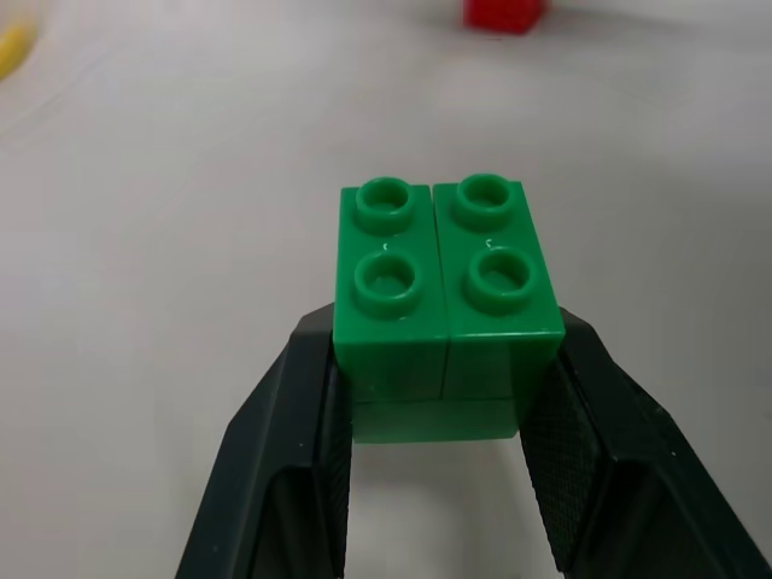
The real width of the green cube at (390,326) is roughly 0.016 metres.
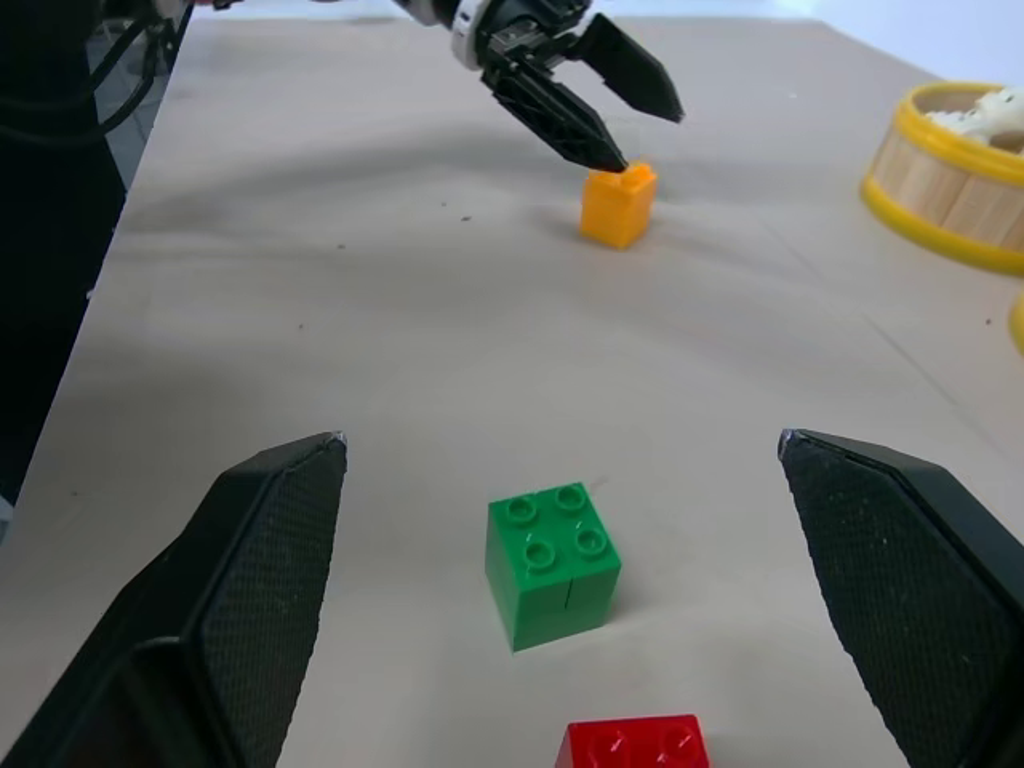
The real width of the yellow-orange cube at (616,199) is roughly 0.040 metres.
